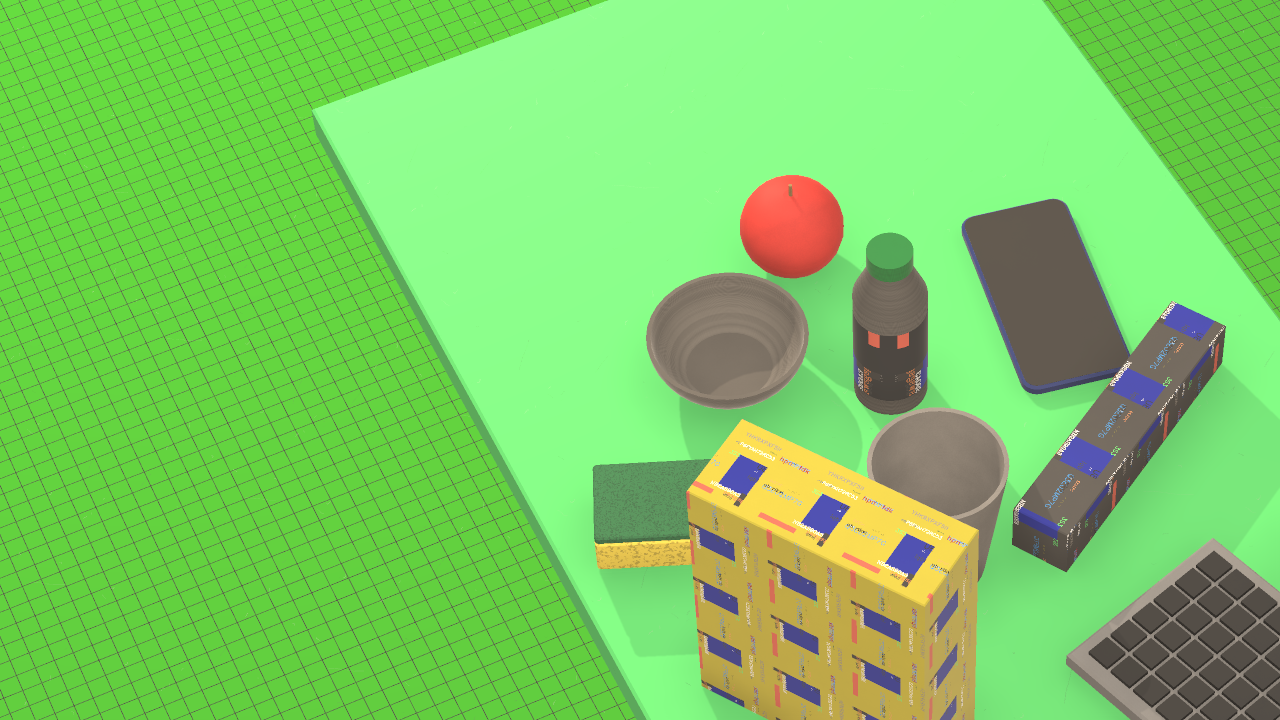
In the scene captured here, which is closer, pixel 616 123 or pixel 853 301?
pixel 853 301

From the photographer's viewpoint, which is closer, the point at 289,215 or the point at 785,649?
the point at 785,649

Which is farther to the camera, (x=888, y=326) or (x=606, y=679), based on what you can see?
(x=606, y=679)

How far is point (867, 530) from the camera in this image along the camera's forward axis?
214.6 cm

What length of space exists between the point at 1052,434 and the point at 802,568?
0.34m

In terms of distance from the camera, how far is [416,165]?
8.573 feet

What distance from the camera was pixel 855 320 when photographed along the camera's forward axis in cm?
240.1

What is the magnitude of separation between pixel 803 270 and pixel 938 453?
206mm

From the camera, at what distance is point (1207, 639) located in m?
2.31

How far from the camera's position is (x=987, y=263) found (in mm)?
2518

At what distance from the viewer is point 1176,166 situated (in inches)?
141.56

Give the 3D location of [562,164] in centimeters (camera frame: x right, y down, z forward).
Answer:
(-5.4, -13.6, 260.6)

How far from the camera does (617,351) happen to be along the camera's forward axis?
98.44 inches

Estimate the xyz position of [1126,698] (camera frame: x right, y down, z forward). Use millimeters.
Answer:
(297, 207, 2292)

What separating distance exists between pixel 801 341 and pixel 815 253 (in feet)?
0.22

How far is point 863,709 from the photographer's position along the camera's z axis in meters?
2.23

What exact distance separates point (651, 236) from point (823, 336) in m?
0.15
